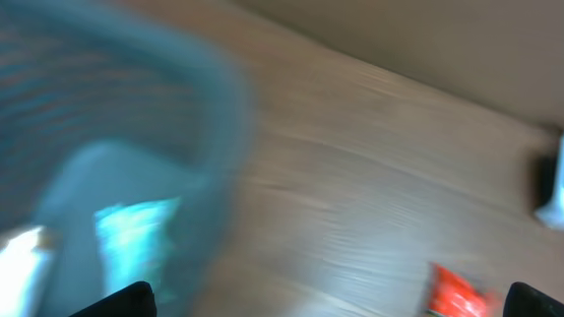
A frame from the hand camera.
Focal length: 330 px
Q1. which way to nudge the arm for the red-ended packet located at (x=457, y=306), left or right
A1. right

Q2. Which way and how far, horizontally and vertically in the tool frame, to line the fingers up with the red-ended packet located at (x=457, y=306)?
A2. right by 17.5cm / down by 26.4cm

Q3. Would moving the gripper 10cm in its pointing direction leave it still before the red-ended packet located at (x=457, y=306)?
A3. yep

